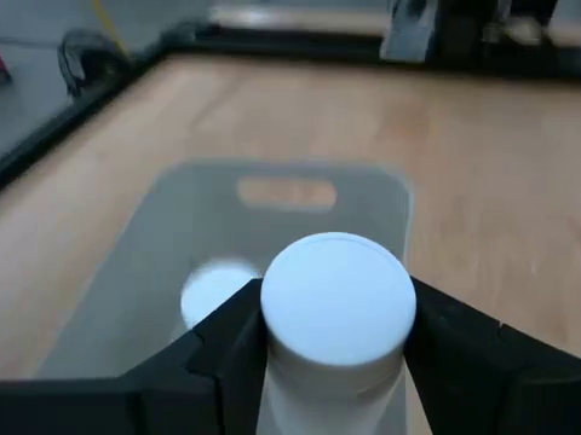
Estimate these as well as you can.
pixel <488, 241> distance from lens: 0.262 m.
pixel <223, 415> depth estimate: 0.061 m.
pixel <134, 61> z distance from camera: 0.469 m.
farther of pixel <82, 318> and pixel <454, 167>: Pixel <454, 167>.
